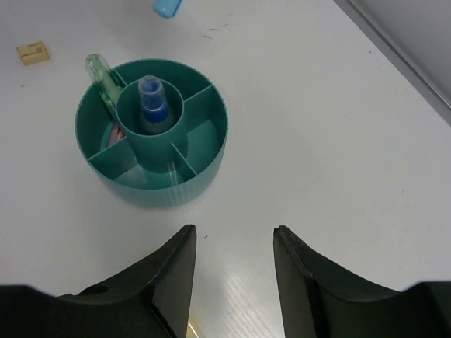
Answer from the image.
To push the tan block located at (32, 50) toward the blue-capped bottle located at (151, 106), which side of the tan block located at (32, 50) does my hand go on, left or right, from the camera's view?
left
Which side of the blue-capped bottle located at (151, 106) do I put my fingers on to slide it farther from the gripper, right or left, in the camera view?
right
Is 'go left' good advice for getting the gripper to the tan block located at (32, 50), judging by the camera view?
yes
Would the round teal tub located at (153, 193) mostly fit inside a crop of the image's right half?
no
